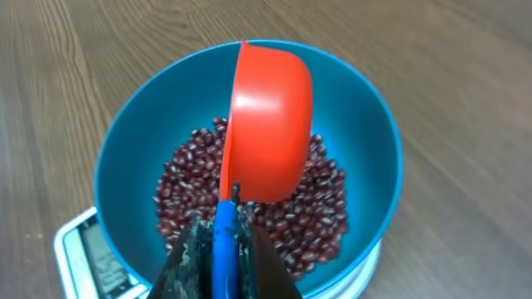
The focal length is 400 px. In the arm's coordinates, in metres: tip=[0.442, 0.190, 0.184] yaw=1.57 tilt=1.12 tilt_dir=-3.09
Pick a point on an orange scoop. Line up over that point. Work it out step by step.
Orange scoop: at (271, 106)
Where the gripper would land: below the image
Error right in the image ≈ 0.010 m
Error up in the image ≈ 0.053 m
Image right, in the arm's axes = (cos(yaw), sin(yaw)) = (cos(1.57), sin(1.57)) = (0.001, 1.000)
Image up, in the arm's axes = (-sin(yaw), cos(yaw)) = (-1.000, 0.001)
Move = error right × image right + error up × image up = 0.010 × (0.001, 1.000) + 0.053 × (-1.000, 0.001) = (-0.053, 0.010) m
Goal = tip + move = (0.442, 0.190) + (-0.053, 0.010) = (0.389, 0.200) m
Distance to move = √((-0.053)² + 0.010²) = 0.054 m
Lined up before moving (within 0.02 m)? 0.054 ≥ 0.02, so no
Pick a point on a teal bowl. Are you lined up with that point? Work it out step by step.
Teal bowl: at (173, 106)
Where the gripper would land: below the image
Error right in the image ≈ -0.057 m
Error up in the image ≈ 0.140 m
Image right, in the arm's axes = (cos(yaw), sin(yaw)) = (cos(1.57), sin(1.57)) = (0.001, 1.000)
Image up, in the arm's axes = (-sin(yaw), cos(yaw)) = (-1.000, 0.001)
Move = error right × image right + error up × image up = -0.057 × (0.001, 1.000) + 0.140 × (-1.000, 0.001) = (-0.140, -0.057) m
Goal = tip + move = (0.442, 0.190) + (-0.140, -0.057) = (0.302, 0.133) m
Distance to move = √((-0.140)² + (-0.057)²) = 0.151 m
Lined up (within 0.02 m)? 0.151 ≥ 0.02, so no
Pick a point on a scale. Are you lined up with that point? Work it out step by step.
Scale: at (106, 293)
Where the gripper would land: below the image
Error right in the image ≈ -0.105 m
Error up in the image ≈ 0.032 m
Image right, in the arm's axes = (cos(yaw), sin(yaw)) = (cos(1.57), sin(1.57)) = (0.001, 1.000)
Image up, in the arm's axes = (-sin(yaw), cos(yaw)) = (-1.000, 0.001)
Move = error right × image right + error up × image up = -0.105 × (0.001, 1.000) + 0.032 × (-1.000, 0.001) = (-0.032, -0.105) m
Goal = tip + move = (0.442, 0.190) + (-0.032, -0.105) = (0.410, 0.085) m
Distance to move = √((-0.032)² + (-0.105)²) = 0.110 m
Lined up (within 0.02 m)? 0.110 ≥ 0.02, so no
